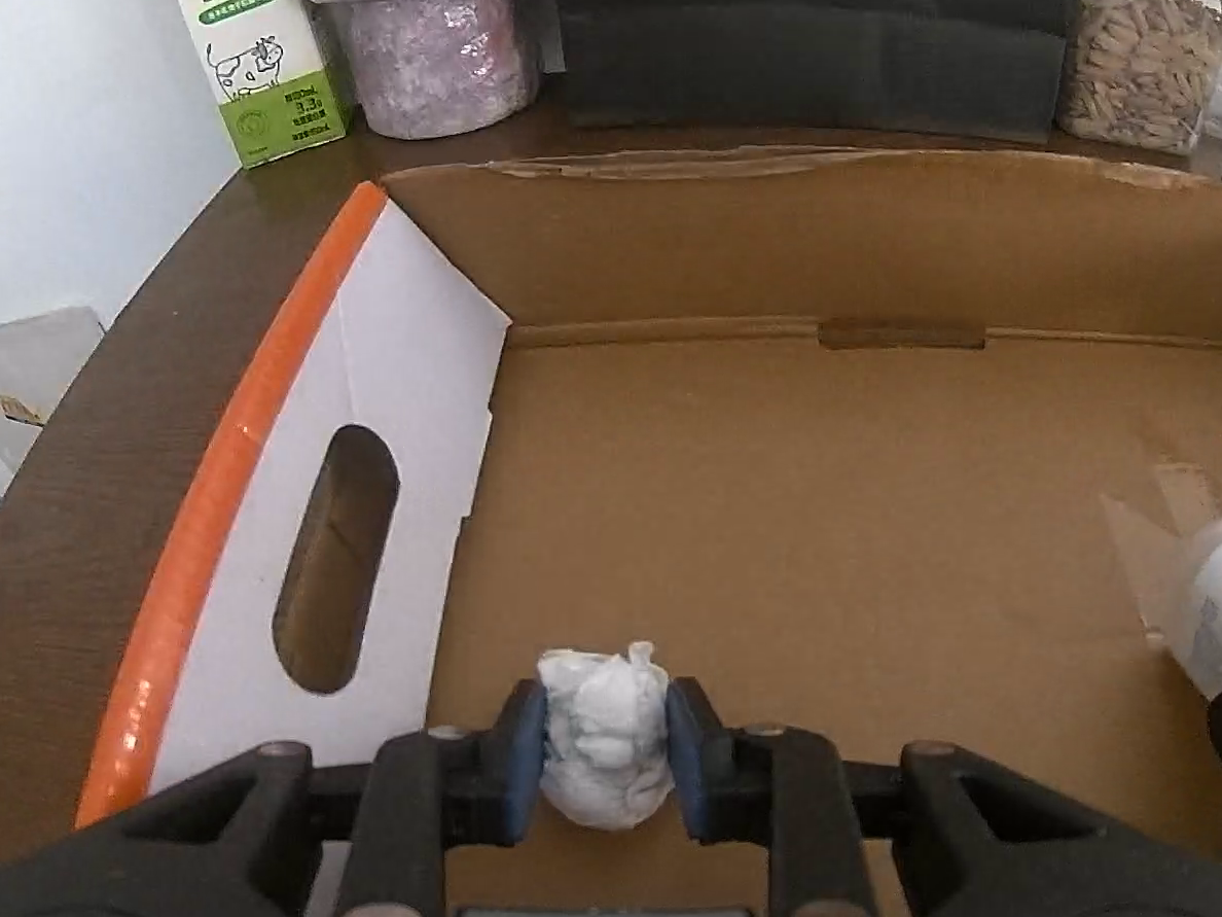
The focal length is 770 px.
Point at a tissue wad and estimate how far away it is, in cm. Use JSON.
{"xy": [607, 747], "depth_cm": 13.5}
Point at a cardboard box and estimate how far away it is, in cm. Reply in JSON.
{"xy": [822, 482], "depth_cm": 20.9}
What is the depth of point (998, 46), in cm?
29.5
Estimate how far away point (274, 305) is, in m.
0.309
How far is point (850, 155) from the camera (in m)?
0.192
